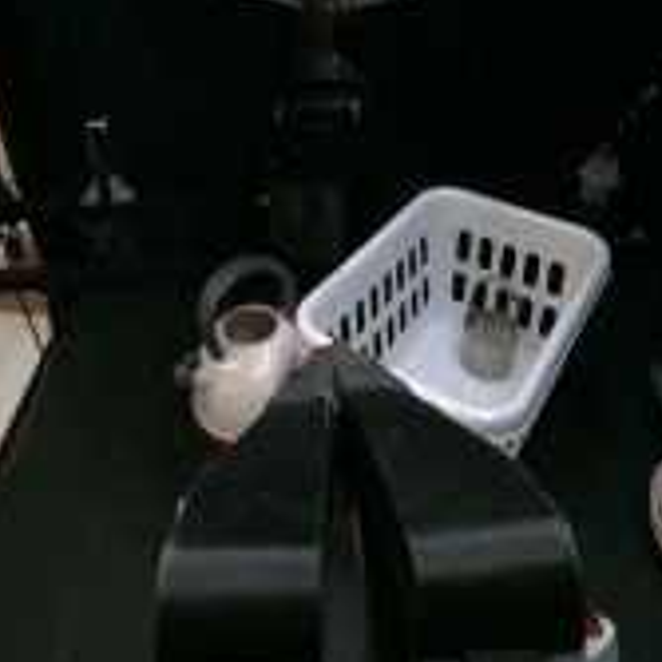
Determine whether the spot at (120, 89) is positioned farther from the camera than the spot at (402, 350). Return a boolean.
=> true
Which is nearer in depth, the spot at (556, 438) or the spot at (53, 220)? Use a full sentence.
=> In the comparison between the spot at (556, 438) and the spot at (53, 220), the closer to the camera is the spot at (556, 438).
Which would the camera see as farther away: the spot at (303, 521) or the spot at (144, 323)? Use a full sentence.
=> From the camera's viewpoint, the farther of the spot at (303, 521) and the spot at (144, 323) is the spot at (144, 323).
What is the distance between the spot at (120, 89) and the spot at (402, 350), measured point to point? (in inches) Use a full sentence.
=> The Euclidean distance from the spot at (120, 89) to the spot at (402, 350) measures 18.8 inches.
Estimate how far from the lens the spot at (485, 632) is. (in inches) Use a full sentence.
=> Looking through the camera, the spot at (485, 632) is about 2.9 inches away.
